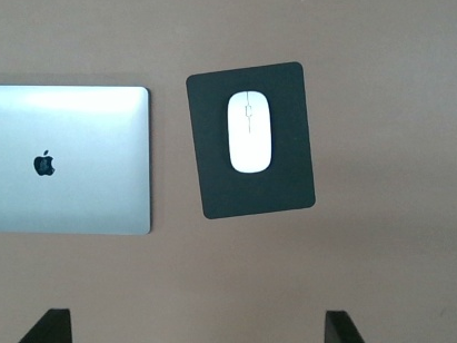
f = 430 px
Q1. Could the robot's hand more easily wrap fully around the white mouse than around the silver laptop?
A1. Yes.

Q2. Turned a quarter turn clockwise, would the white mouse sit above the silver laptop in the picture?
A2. No.

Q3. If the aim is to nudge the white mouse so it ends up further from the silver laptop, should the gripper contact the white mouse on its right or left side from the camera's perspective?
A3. Left.

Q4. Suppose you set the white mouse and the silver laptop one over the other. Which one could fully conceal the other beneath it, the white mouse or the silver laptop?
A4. The silver laptop.

